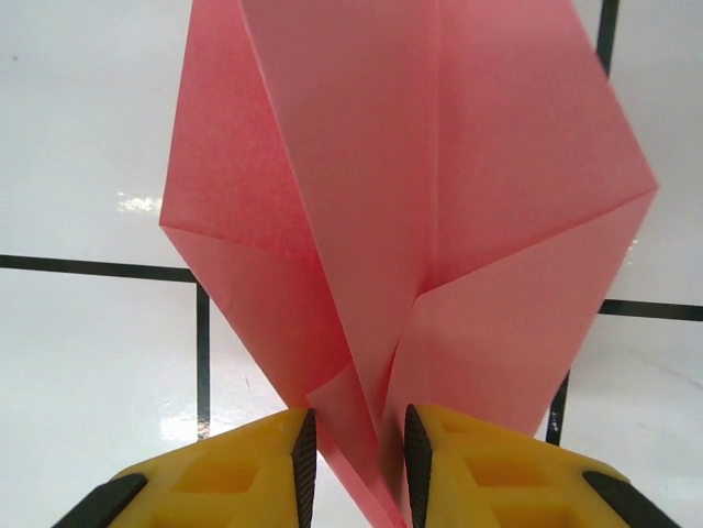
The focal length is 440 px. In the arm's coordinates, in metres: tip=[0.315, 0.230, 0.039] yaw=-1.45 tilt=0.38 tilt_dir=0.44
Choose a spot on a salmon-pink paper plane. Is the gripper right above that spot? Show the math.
Salmon-pink paper plane: at (467, 187)
Spot straight below the gripper: (364, 414)
Offset right in the picture ≈ 0.023 m
Offset up in the picture ≈ 0.052 m
Picture right, in the arm's axes = (cos(yaw), sin(yaw)) = (cos(-1.45), sin(-1.45)) = (0.121, -0.993)
Picture up, in the arm's axes = (-sin(yaw), cos(yaw)) = (0.993, 0.121)
Move = offset right × picture right + offset up × picture up = 0.023 × (0.121, -0.993) + 0.052 × (0.993, 0.121) = (0.054, -0.017) m
New position = tip + move = (0.315, 0.230) + (0.054, -0.017) = (0.369, 0.213) m
Distance to move = √(0.054² + (-0.017)²) = 0.057 m
Lined up (within 0.02 m)? 0.057 ≥ 0.02, so no
